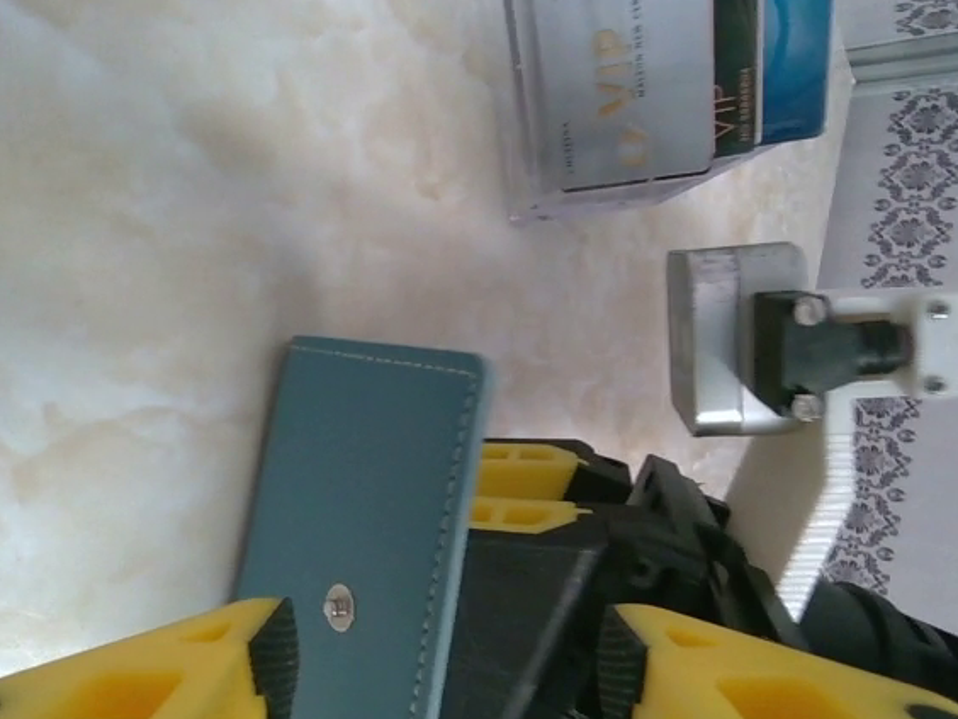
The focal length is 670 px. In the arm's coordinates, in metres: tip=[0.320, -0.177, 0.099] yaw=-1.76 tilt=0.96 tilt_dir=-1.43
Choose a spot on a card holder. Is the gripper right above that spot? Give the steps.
Card holder: pixel (362, 520)
Where the gripper would land: (133, 503)
Gap right in the image ≈ 0.025 m
Gap up in the image ≈ -0.001 m
Image right, in the arm's axes = (cos(yaw), sin(yaw)) = (cos(-1.76), sin(-1.76)) = (-0.188, -0.982)
Image up, in the arm's axes = (-sin(yaw), cos(yaw)) = (0.982, -0.188)
Move = gap right × image right + gap up × image up = 0.025 × (-0.188, -0.982) + (-0.001) × (0.982, -0.188) = (-0.006, -0.024) m
Target = tip + move = (0.320, -0.177) + (-0.006, -0.024) = (0.314, -0.201) m
Length of the move = √((-0.006)² + (-0.024)²) = 0.025 m
Lined up (within 0.02 m)? 0.025 ≥ 0.02, so no
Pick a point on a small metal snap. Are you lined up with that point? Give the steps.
Small metal snap: pixel (340, 609)
Where the gripper would land: (133, 503)
Gap right in the image ≈ 0.020 m
Gap up in the image ≈ -0.020 m
Image right, in the arm's axes = (cos(yaw), sin(yaw)) = (cos(-1.76), sin(-1.76)) = (-0.188, -0.982)
Image up, in the arm's axes = (-sin(yaw), cos(yaw)) = (0.982, -0.188)
Move = gap right × image right + gap up × image up = 0.020 × (-0.188, -0.982) + (-0.020) × (0.982, -0.188) = (-0.023, -0.016) m
Target = tip + move = (0.320, -0.177) + (-0.023, -0.016) = (0.297, -0.193) m
Length of the move = √((-0.023)² + (-0.016)²) = 0.028 m
Lined up (within 0.02 m)? 0.028 ≥ 0.02, so no
